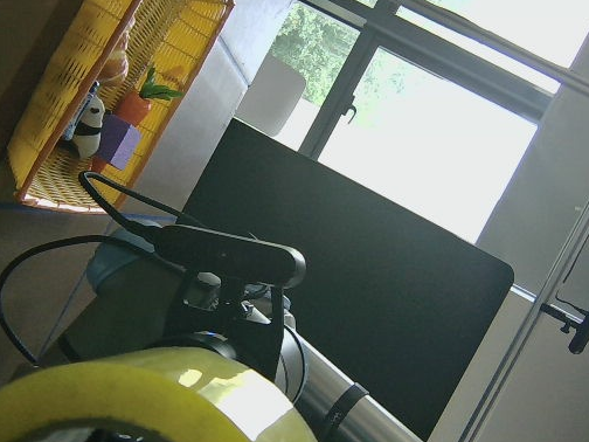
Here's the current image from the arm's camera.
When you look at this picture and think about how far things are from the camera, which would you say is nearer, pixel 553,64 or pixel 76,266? In the depth comparison of pixel 553,64 and pixel 76,266, the closer one is pixel 76,266.
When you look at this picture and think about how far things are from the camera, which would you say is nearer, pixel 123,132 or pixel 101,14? In the depth comparison of pixel 123,132 and pixel 101,14, the closer one is pixel 101,14.
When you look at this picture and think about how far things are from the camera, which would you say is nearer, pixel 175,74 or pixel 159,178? In the depth comparison of pixel 175,74 and pixel 159,178, the closer one is pixel 175,74.
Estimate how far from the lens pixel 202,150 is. The estimated depth of pixel 202,150 from the camera is 53.3 inches.
